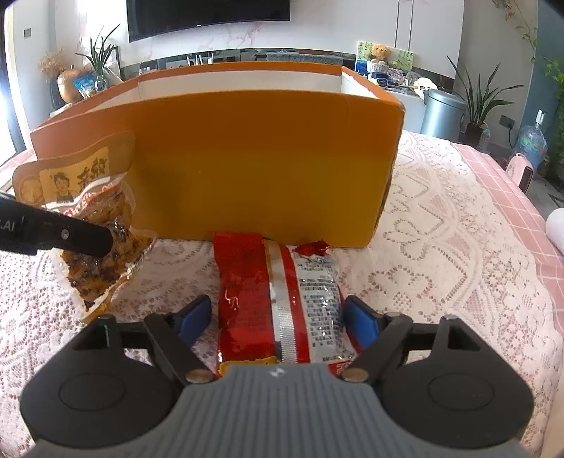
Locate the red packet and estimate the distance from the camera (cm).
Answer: (x=275, y=303), 13.5 cm
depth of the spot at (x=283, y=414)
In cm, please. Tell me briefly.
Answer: The spot at (x=283, y=414) has a depth from the camera of 4.4 cm.
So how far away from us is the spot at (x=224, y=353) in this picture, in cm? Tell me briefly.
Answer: Relative to the camera, the spot at (x=224, y=353) sits at a depth of 11.5 cm.
